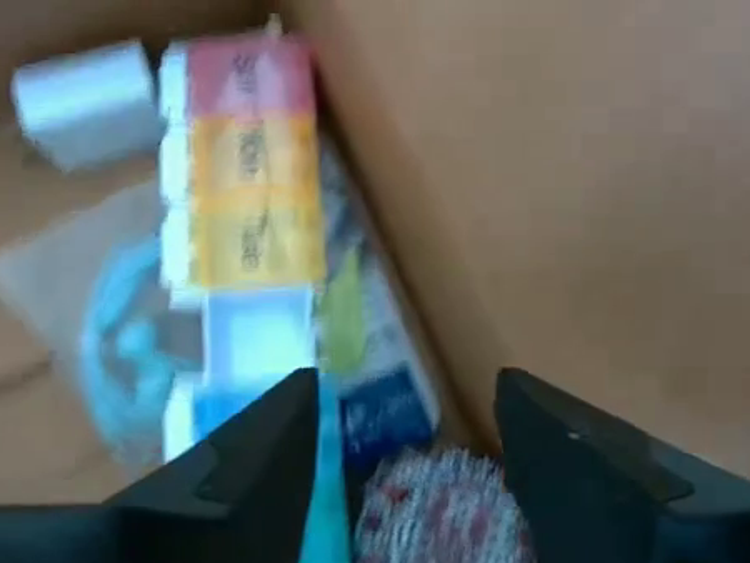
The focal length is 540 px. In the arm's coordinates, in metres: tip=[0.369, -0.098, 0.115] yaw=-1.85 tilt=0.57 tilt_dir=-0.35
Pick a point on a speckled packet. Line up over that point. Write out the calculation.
Speckled packet: at (439, 507)
Where the gripper would land: (380, 401)
Offset right in the image ≈ 0.017 m
Offset up in the image ≈ -0.034 m
Image right, in the arm's axes = (cos(yaw), sin(yaw)) = (cos(-1.85), sin(-1.85)) = (-0.276, -0.961)
Image up, in the arm's axes = (-sin(yaw), cos(yaw)) = (0.961, -0.276)
Move = offset right × image right + offset up × image up = 0.017 × (-0.276, -0.961) + (-0.034) × (0.961, -0.276) = (-0.037, -0.007) m
Goal = tip + move = (0.369, -0.098) + (-0.037, -0.007) = (0.332, -0.105) m
Length of the move = √((-0.037)² + (-0.007)²) = 0.038 m
Already lined up (within 0.02 m)? 0.038 ≥ 0.02, so no
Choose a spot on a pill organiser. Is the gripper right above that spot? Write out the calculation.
Pill organiser: at (239, 219)
Where the gripper would land: (380, 401)
Offset right in the image ≈ -0.050 m
Offset up in the image ≈ 0.061 m
Image right, in the arm's axes = (cos(yaw), sin(yaw)) = (cos(-1.85), sin(-1.85)) = (-0.276, -0.961)
Image up, in the arm's axes = (-sin(yaw), cos(yaw)) = (0.961, -0.276)
Move = offset right × image right + offset up × image up = -0.050 × (-0.276, -0.961) + 0.061 × (0.961, -0.276) = (0.072, 0.031) m
Goal = tip + move = (0.369, -0.098) + (0.072, 0.031) = (0.441, -0.067) m
Length of the move = √(0.072² + 0.031²) = 0.078 m
Lined up (within 0.02 m)? 0.078 ≥ 0.02, so no
